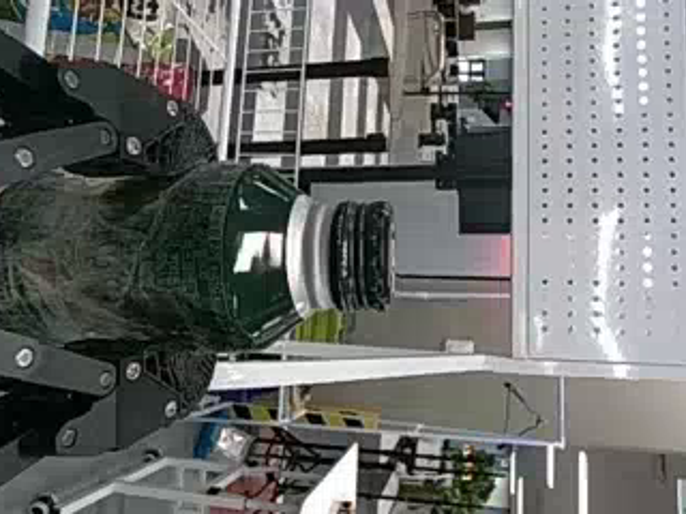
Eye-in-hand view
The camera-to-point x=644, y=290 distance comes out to 43.4 cm.
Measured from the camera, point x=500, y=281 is 200.0 cm away.
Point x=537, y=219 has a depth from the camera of 46.5 cm.
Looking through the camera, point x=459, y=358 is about 42.8 cm away.
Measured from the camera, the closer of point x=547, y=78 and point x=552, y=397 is point x=547, y=78.
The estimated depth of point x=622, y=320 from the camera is 43.6 cm.
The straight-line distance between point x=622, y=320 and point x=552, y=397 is 147.3 cm.
